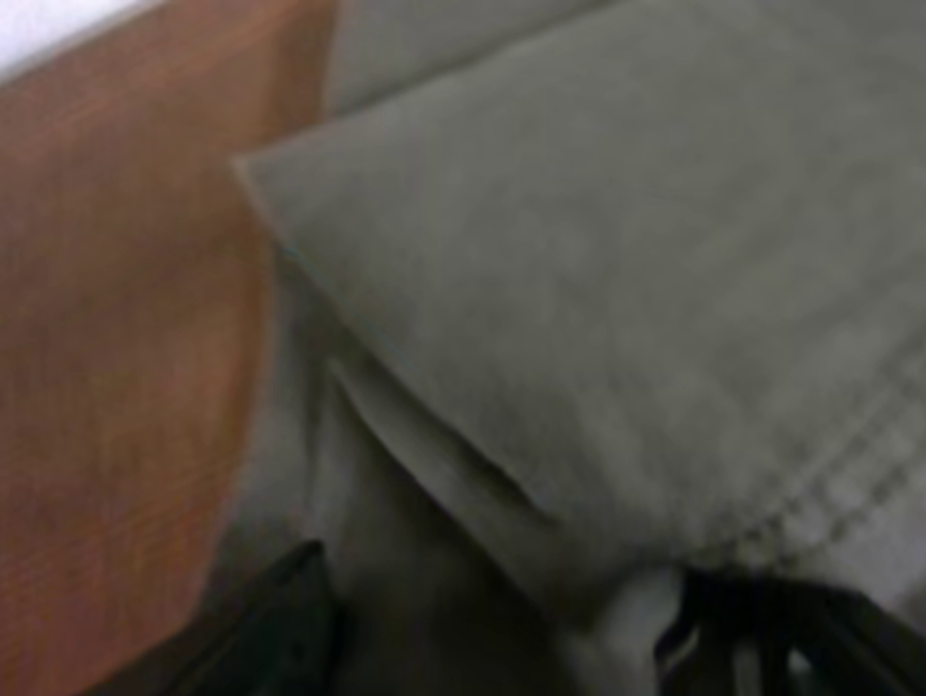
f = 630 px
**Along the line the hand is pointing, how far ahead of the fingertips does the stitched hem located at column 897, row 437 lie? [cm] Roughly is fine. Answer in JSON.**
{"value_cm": 2}

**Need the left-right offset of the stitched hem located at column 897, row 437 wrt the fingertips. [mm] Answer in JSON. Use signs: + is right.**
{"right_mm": 62}

